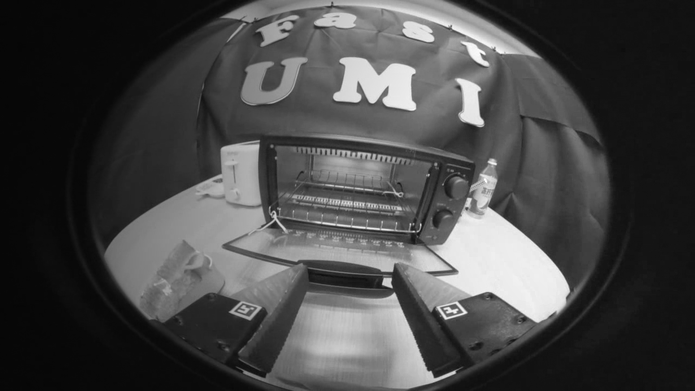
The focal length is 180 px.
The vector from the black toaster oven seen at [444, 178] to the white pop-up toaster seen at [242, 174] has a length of 0.389 metres.
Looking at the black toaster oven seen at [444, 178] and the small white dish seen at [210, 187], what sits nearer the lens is the black toaster oven.
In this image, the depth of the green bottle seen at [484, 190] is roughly 0.405 metres.
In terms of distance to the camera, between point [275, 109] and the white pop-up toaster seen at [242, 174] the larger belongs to point [275, 109].
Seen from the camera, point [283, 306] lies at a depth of 0.076 metres.
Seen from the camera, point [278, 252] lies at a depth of 0.247 metres.
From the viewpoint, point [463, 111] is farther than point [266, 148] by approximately 0.344 metres.
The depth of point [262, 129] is 0.584 metres.
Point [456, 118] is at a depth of 0.583 metres.
